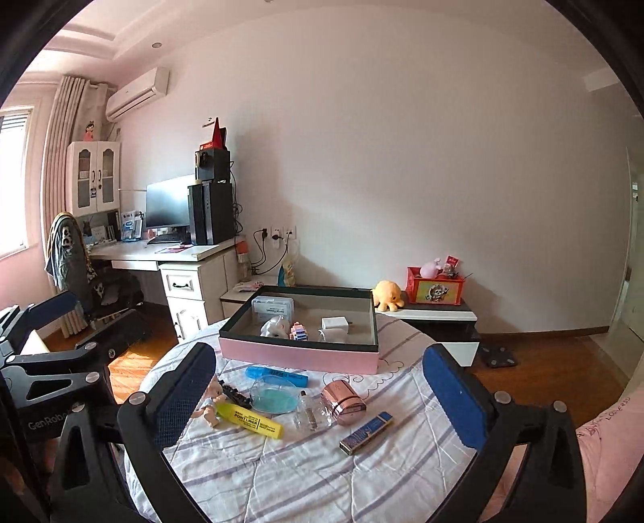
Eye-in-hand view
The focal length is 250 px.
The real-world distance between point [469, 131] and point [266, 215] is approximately 1.5 meters.
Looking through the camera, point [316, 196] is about 1.5 meters away.
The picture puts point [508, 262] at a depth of 1.4 meters.
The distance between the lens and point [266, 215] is 1.6 meters.
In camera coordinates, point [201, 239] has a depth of 1.3 meters.
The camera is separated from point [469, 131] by 1.2 meters.
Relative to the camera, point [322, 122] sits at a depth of 1.4 meters.
